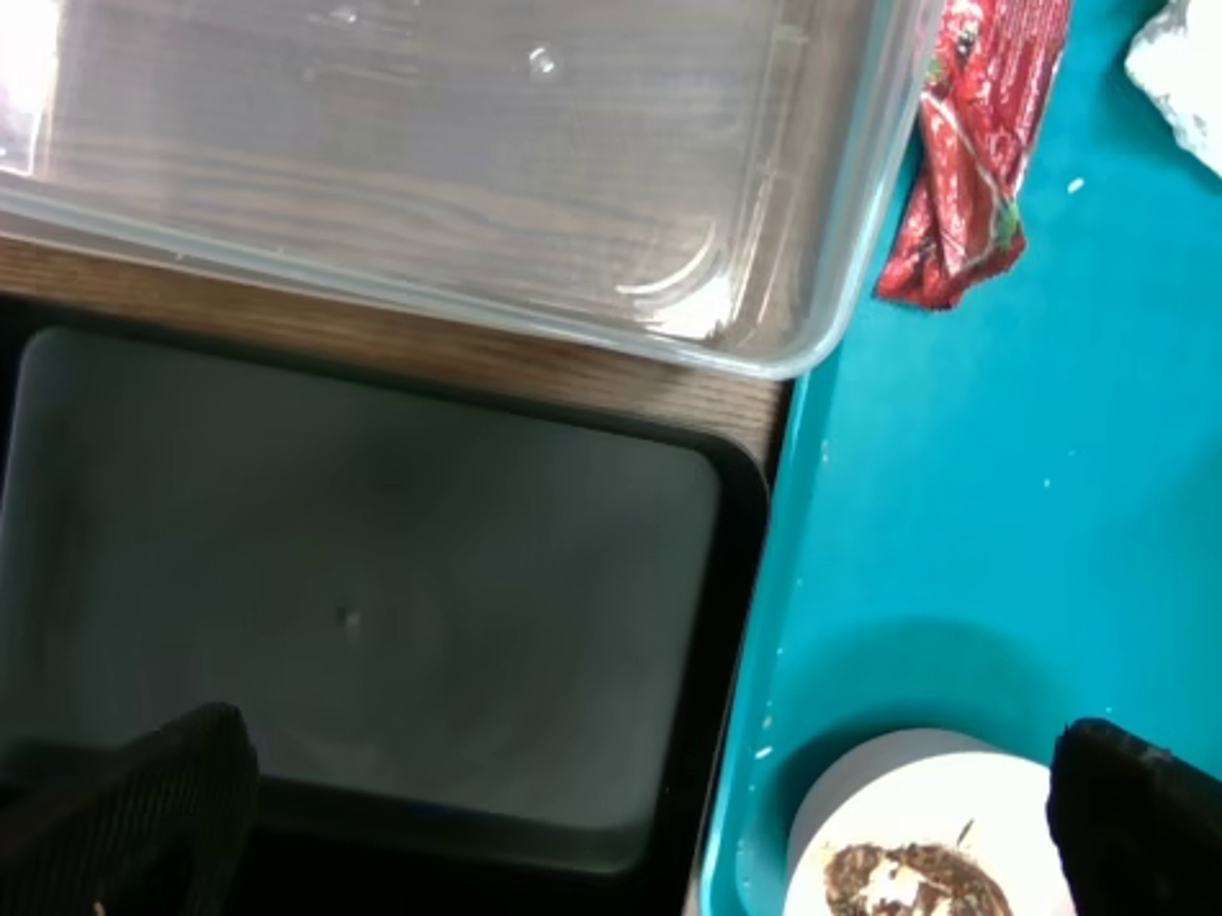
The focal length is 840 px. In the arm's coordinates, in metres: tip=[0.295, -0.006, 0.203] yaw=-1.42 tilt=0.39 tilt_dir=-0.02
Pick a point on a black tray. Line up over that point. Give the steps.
Black tray: at (194, 518)
Spot straight below the gripper: (612, 502)
Error right in the image ≈ -0.151 m
Error up in the image ≈ -0.006 m
Image right, in the arm's axes = (cos(yaw), sin(yaw)) = (cos(-1.42), sin(-1.42)) = (0.150, -0.989)
Image up, in the arm's axes = (-sin(yaw), cos(yaw)) = (0.989, 0.150)
Move = error right × image right + error up × image up = -0.151 × (0.150, -0.989) + (-0.006) × (0.989, 0.150) = (-0.029, 0.148) m
Target = tip + move = (0.295, -0.006) + (-0.029, 0.148) = (0.266, 0.142) m
Length of the move = √((-0.029)² + 0.148²) = 0.151 m
Lined up before the move (within 0.02 m)? 0.151 ≥ 0.02, so no
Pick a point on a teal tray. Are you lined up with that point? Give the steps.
Teal tray: at (1074, 464)
Spot straight below the gripper: (612, 502)
Error right in the image ≈ 0.172 m
Error up in the image ≈ 0.014 m
Image right, in the arm's axes = (cos(yaw), sin(yaw)) = (cos(-1.42), sin(-1.42)) = (0.150, -0.989)
Image up, in the arm's axes = (-sin(yaw), cos(yaw)) = (0.989, 0.150)
Move = error right × image right + error up × image up = 0.172 × (0.150, -0.989) + 0.014 × (0.989, 0.150) = (0.040, -0.168) m
Target = tip + move = (0.295, -0.006) + (0.040, -0.168) = (0.335, -0.174) m
Length of the move = √(0.040² + (-0.168)²) = 0.173 m
Lined up (within 0.02 m)? 0.173 ≥ 0.02, so no
